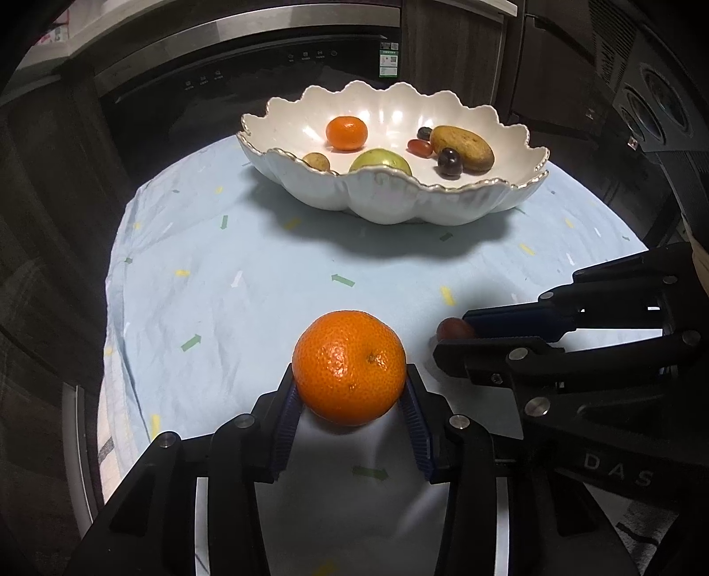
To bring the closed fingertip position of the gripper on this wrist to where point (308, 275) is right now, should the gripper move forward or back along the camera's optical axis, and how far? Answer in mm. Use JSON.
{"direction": "forward", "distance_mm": 40}

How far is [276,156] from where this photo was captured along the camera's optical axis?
0.136 metres

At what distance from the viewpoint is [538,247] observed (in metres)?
0.188

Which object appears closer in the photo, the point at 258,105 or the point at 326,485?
the point at 326,485

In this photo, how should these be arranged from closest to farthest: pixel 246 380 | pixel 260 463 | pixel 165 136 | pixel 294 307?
1. pixel 260 463
2. pixel 246 380
3. pixel 294 307
4. pixel 165 136

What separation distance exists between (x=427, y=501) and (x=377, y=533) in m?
0.027

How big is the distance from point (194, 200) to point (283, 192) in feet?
0.312

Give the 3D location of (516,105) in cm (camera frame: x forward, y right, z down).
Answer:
(49.2, 44.7, -53.3)

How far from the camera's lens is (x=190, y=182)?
0.251 metres

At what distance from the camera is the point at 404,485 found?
10.1 centimetres

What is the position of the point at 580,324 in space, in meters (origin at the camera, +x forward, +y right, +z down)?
(0.089, 0.102, 0.010)

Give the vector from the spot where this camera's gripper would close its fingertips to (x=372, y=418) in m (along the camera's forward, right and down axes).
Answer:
(-0.036, 0.008, 0.009)

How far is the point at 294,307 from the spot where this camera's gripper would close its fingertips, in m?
0.052

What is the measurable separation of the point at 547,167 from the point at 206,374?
0.446 meters

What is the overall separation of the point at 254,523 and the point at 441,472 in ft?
0.166

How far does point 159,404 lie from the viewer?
0.385 ft

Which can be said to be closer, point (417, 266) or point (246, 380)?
point (246, 380)

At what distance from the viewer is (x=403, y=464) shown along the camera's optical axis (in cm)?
10.7

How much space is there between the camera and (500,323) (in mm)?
112

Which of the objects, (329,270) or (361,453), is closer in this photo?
(361,453)

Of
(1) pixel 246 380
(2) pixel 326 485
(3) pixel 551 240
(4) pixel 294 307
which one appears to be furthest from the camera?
(3) pixel 551 240

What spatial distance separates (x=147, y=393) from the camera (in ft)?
0.393

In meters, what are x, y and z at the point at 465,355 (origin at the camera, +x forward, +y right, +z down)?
(0.102, 0.047, 0.022)

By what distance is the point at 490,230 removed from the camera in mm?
199

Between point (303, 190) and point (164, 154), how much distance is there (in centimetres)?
43.8

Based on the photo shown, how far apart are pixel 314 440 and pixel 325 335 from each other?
0.056 m

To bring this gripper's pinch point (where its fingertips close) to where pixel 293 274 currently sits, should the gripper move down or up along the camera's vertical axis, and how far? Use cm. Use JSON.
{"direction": "up", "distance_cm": 5.2}
